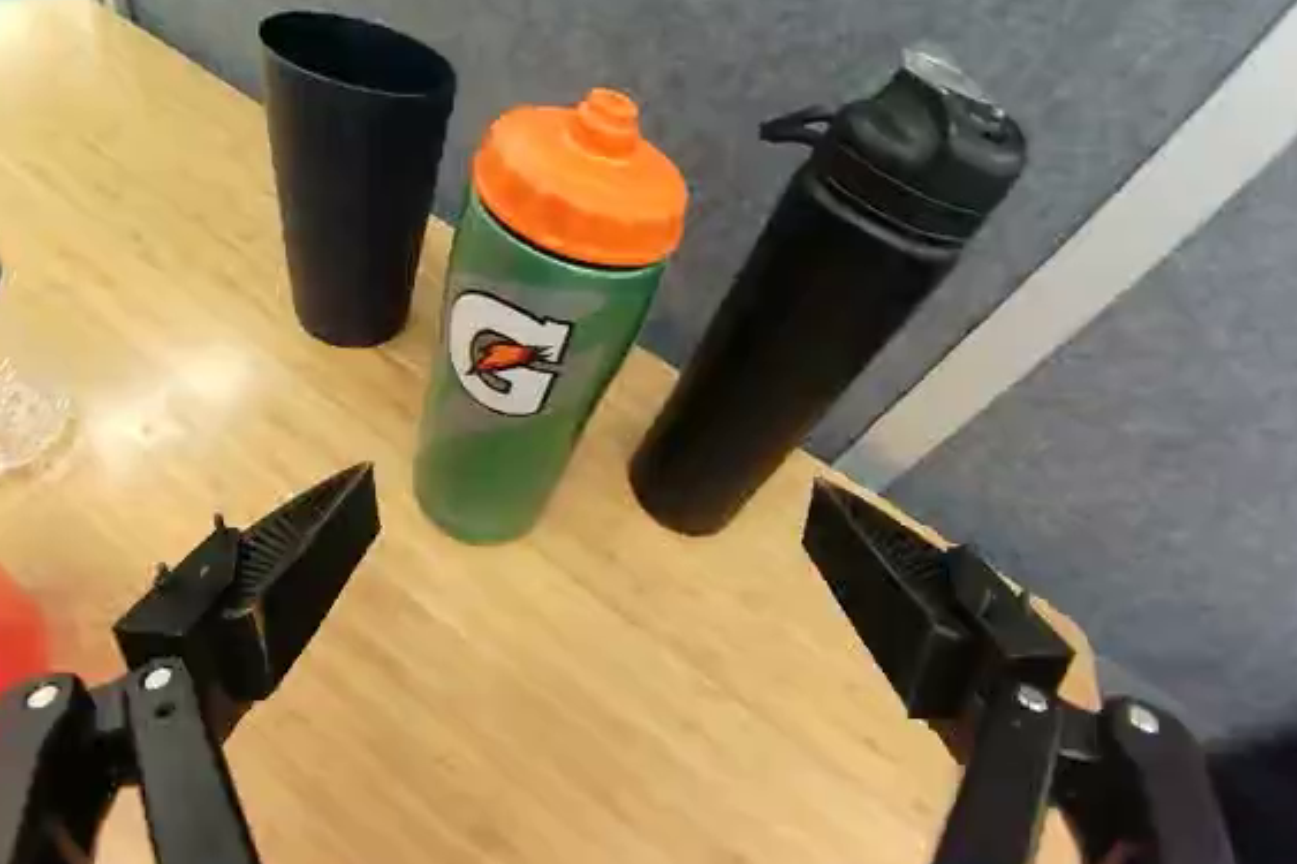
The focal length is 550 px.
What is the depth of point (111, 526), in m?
0.242
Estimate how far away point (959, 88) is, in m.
0.189
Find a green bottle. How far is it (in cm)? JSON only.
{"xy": [577, 203], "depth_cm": 15.5}
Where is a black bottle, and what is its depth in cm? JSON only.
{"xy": [908, 167], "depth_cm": 18.5}
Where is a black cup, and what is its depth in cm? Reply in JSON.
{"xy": [362, 97], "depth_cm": 23.8}
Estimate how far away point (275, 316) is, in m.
0.351
